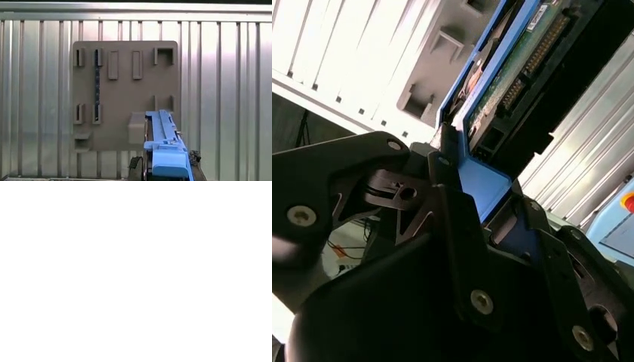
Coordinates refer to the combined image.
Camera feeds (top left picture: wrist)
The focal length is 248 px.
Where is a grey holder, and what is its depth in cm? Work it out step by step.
Pixel: (124, 92)
Edges: (126, 41), (126, 150)
Size in pixels = 150 - 41 = 109 px
Physical size ≈ 21.4 cm
Depth = focal length × physical size / size in pixels = 248 × 21.4 / 109 = 48.7 cm
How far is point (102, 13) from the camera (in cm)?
49.3
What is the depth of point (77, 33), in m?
0.491
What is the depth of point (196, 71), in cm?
49.4
